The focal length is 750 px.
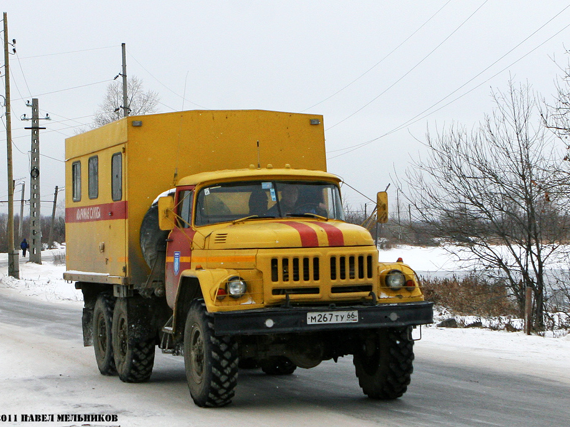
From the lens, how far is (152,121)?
966cm

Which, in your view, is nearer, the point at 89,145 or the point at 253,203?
the point at 253,203

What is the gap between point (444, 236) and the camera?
66.0ft

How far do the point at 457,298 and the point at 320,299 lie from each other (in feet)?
49.0

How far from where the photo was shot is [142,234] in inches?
371

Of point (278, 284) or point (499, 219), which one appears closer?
point (278, 284)

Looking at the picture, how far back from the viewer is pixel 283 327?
7114mm

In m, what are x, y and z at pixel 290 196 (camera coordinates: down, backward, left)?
(-0.20, -8.49, -0.06)

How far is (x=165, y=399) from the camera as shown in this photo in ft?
27.6

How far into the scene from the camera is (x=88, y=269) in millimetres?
11367

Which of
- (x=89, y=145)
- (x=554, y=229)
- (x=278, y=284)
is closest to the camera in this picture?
(x=278, y=284)

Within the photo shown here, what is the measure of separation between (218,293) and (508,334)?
9.42m

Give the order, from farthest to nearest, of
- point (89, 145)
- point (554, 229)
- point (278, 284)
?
1. point (554, 229)
2. point (89, 145)
3. point (278, 284)

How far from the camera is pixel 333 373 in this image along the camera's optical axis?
10399mm

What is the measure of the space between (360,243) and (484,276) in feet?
43.4

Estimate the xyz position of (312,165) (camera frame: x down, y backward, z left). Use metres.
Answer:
(-0.66, -10.24, -0.37)

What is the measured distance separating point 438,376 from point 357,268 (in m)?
3.06

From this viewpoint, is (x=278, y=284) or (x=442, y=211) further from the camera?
(x=442, y=211)

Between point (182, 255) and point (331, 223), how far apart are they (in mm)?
1802

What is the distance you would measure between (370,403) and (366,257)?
1.64 meters

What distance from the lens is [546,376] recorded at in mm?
9623

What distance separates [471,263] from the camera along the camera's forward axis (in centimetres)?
2006

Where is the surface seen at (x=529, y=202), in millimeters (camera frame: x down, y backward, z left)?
(-264, -18739, -6092)
